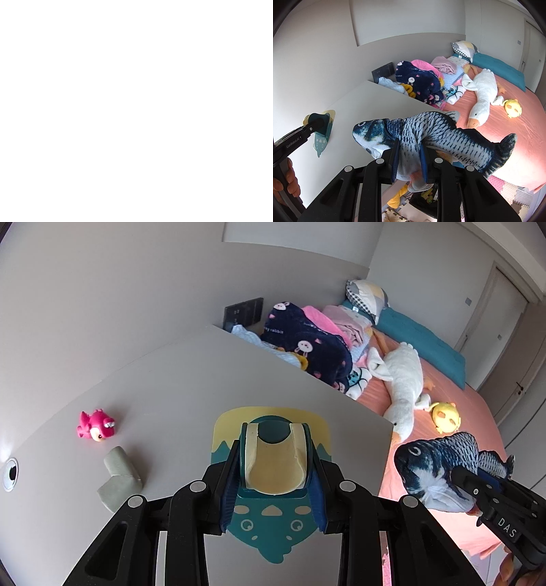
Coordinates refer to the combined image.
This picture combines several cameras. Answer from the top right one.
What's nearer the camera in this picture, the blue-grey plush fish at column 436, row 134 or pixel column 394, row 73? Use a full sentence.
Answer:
From the camera's viewpoint, the closer of the blue-grey plush fish at column 436, row 134 and pixel column 394, row 73 is the blue-grey plush fish at column 436, row 134.
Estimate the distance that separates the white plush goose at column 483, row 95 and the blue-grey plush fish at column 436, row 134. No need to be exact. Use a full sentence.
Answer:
The distance separating the white plush goose at column 483, row 95 and the blue-grey plush fish at column 436, row 134 is roughly 32 inches.
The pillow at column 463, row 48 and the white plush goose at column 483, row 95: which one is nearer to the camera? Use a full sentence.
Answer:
Weighing the pillow at column 463, row 48 against the white plush goose at column 483, row 95 for camera distance, the nearer is the white plush goose.
